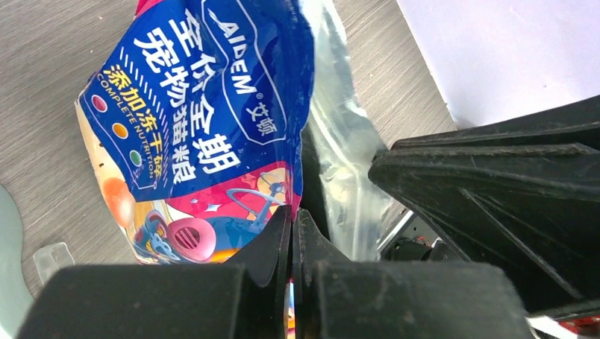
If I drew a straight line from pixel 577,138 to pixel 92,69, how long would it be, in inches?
15.4

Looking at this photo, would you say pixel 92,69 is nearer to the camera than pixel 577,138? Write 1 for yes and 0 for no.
0

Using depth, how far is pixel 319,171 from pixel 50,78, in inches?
12.6

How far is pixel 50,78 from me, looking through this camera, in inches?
12.3

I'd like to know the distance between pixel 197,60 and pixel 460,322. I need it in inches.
5.8

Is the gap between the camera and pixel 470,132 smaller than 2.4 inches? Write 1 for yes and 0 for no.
0

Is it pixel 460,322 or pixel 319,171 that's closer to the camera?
pixel 460,322

